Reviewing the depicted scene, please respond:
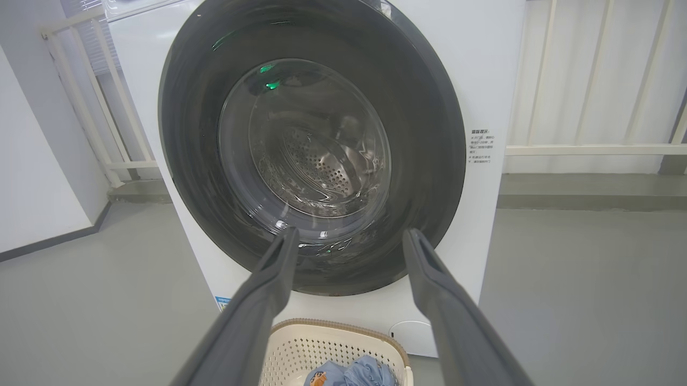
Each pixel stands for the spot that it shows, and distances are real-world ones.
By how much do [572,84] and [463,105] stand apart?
1.106 meters

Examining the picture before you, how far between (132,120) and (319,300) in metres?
1.776

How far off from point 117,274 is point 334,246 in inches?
41.74

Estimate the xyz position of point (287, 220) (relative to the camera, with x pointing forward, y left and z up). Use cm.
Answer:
(52.0, 10.8, -1.2)

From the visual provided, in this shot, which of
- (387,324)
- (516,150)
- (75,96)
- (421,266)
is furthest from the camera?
(75,96)

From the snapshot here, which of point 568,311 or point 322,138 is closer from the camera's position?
point 322,138

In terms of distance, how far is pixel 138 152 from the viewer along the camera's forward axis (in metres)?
1.730

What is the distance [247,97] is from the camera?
411mm

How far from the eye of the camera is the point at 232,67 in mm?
373

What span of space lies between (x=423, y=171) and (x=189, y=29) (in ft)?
1.195

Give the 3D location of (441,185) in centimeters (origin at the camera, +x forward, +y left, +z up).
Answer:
(34.2, -12.9, 3.7)

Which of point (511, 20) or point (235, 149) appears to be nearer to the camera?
point (511, 20)

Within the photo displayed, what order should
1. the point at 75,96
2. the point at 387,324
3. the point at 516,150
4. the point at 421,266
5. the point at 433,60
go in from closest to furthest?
the point at 421,266 → the point at 433,60 → the point at 387,324 → the point at 516,150 → the point at 75,96

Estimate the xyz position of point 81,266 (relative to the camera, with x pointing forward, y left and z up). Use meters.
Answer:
(1.111, 1.129, -0.228)

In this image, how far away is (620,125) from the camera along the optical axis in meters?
1.042

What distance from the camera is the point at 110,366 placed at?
2.134 ft

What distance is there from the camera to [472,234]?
1.363 ft

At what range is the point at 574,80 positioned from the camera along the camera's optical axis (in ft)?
3.347

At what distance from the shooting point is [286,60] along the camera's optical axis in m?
0.355

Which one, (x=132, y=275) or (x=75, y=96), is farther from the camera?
(x=75, y=96)

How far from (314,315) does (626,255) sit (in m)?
1.001

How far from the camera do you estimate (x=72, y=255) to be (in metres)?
1.209

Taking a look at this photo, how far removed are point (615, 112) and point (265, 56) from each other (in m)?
1.413
